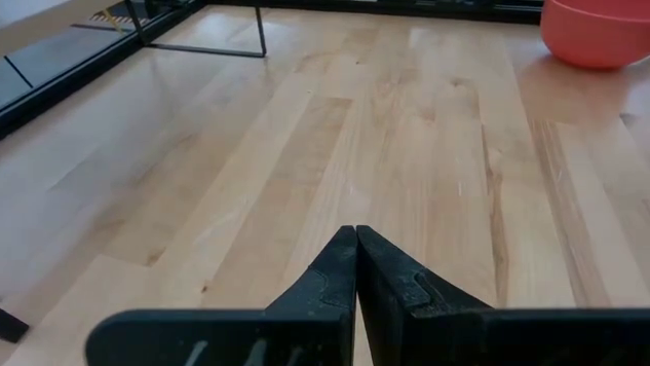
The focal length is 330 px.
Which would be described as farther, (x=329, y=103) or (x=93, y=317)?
(x=329, y=103)

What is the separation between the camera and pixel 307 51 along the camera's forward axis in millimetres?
480

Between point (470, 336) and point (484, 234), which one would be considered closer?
point (470, 336)

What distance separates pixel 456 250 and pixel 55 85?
484 mm

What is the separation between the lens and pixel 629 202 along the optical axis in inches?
10.45

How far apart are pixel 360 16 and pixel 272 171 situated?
1.293ft

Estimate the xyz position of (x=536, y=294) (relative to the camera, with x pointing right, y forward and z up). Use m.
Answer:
(0.138, 0.214, -0.073)

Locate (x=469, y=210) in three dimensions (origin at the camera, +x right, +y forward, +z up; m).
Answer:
(0.116, 0.266, -0.022)

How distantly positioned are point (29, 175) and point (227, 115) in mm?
194

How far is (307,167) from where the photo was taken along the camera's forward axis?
30.9cm

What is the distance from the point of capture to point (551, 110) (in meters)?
0.359

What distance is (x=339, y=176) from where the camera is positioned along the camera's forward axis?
0.979ft

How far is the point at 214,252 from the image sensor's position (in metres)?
0.246

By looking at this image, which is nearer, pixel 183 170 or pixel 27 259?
pixel 27 259

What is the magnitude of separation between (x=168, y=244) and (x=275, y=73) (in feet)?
0.890

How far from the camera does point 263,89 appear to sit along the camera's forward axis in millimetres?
410

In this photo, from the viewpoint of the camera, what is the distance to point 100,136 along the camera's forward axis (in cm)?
35.5

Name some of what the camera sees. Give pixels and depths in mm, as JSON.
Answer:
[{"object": "red bowl", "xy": [595, 29], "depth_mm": 367}]
